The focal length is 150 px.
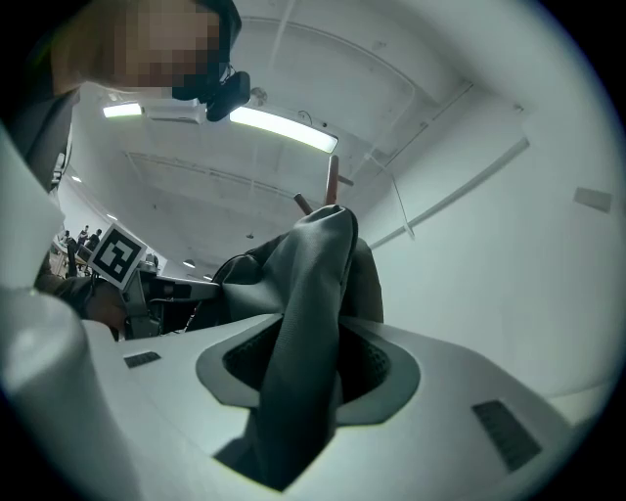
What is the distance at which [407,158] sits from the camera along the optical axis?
140.1 centimetres

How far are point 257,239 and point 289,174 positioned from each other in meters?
2.478

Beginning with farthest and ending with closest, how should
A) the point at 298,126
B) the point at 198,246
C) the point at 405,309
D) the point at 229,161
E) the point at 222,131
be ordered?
the point at 198,246 > the point at 229,161 > the point at 222,131 > the point at 298,126 > the point at 405,309

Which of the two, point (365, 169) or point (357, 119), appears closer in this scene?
point (357, 119)

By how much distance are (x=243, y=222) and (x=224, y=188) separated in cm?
113.7

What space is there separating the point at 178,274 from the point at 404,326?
22.953ft

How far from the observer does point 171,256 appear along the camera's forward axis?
4.745m

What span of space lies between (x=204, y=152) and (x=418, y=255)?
340.3 cm

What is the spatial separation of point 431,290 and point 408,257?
37.5 centimetres

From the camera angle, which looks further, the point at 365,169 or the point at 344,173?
the point at 344,173

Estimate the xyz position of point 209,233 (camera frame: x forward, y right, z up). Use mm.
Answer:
(4223, -3196, 380)

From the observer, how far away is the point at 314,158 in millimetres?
2097

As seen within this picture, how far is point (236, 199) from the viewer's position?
307.1 cm

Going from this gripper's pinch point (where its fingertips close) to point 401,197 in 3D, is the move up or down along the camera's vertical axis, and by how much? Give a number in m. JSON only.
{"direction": "up", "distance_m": 0.575}

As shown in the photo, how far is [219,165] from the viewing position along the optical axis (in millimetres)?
2303

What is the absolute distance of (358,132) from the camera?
1.507m

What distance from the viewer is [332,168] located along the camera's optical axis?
0.425 meters

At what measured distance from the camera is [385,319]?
4.101ft

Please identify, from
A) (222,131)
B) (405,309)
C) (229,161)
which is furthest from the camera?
(229,161)

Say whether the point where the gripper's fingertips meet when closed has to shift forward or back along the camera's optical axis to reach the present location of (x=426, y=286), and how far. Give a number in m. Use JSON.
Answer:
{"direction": "forward", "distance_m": 0.868}

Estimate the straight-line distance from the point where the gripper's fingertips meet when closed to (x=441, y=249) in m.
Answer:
1.321

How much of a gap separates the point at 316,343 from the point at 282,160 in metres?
2.599

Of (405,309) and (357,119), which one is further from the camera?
(357,119)

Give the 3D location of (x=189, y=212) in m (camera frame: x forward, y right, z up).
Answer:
(3.493, -3.425, 0.923)

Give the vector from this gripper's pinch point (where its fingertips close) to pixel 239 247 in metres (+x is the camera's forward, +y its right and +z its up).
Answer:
(4.535, -2.328, -0.008)

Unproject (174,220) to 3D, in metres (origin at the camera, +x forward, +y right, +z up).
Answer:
(3.695, -4.266, 0.777)

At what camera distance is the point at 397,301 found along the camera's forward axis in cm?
119.9
